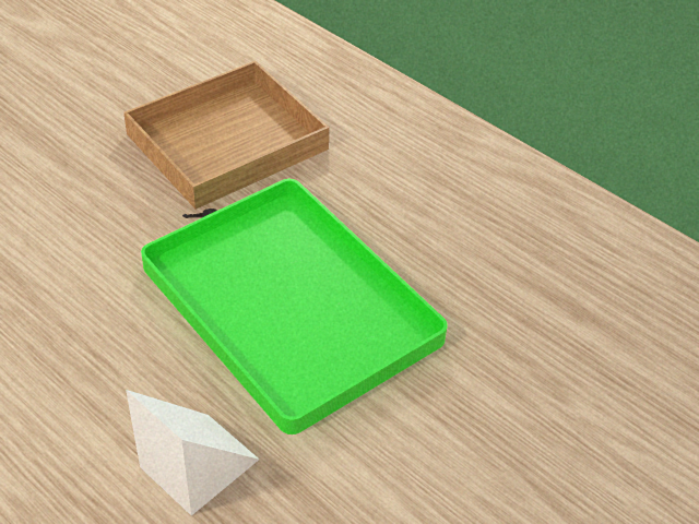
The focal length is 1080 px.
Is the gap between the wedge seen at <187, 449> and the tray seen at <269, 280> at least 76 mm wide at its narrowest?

no

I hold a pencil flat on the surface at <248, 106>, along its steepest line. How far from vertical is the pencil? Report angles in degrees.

90

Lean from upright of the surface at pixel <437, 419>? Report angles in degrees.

90

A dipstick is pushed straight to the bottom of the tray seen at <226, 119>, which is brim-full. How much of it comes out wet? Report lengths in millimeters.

33

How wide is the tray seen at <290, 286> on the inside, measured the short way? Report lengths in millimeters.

208

